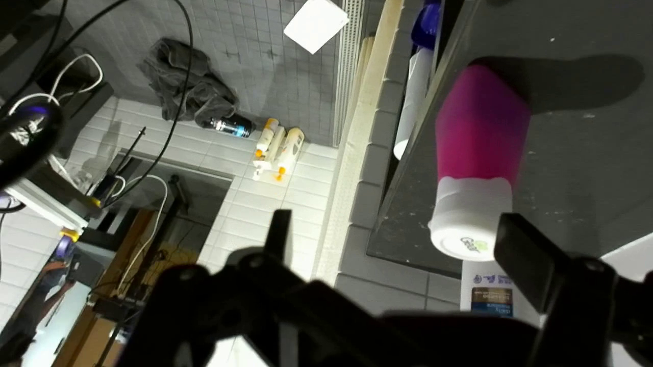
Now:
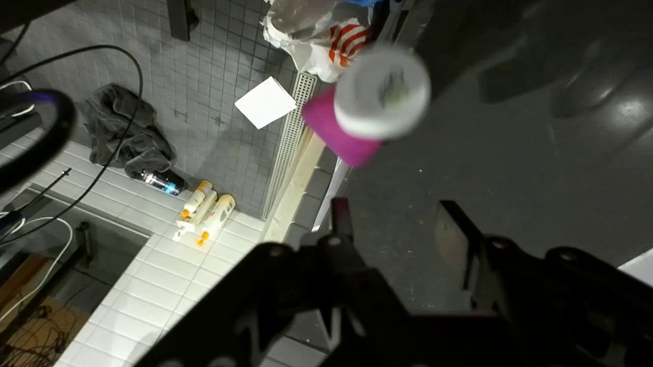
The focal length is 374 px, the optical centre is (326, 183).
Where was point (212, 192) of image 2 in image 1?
[280, 128]
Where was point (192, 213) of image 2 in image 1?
[265, 151]
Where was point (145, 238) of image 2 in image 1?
[228, 182]
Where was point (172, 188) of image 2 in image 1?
[242, 131]
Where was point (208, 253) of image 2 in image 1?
[288, 187]
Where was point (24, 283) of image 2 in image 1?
[141, 234]
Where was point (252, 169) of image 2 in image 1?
[314, 98]
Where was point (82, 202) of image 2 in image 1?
[165, 157]
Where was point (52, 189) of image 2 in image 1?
[135, 150]
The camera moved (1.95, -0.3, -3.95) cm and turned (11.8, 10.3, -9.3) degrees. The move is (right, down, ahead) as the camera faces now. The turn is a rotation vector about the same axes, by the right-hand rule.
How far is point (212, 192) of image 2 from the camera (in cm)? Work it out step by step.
Same point in image 1: (280, 128)
Lens distortion: small
With the camera's turn undone = (280, 128) rotated by (-11.8, -10.3, 9.3) degrees = (214, 192)
Shift in x = 214 − 212 = 2 px, too small to triangulate
Depth by eye ≈ 192.0 cm
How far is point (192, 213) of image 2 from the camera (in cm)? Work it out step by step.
Same point in image 1: (265, 151)
Lens distortion: small
With the camera's turn undone = (265, 151) rotated by (-11.8, -10.3, 9.3) degrees = (193, 213)
Shift in x = 193 − 192 = 1 px, too small to triangulate
Depth by eye ≈ 179.4 cm
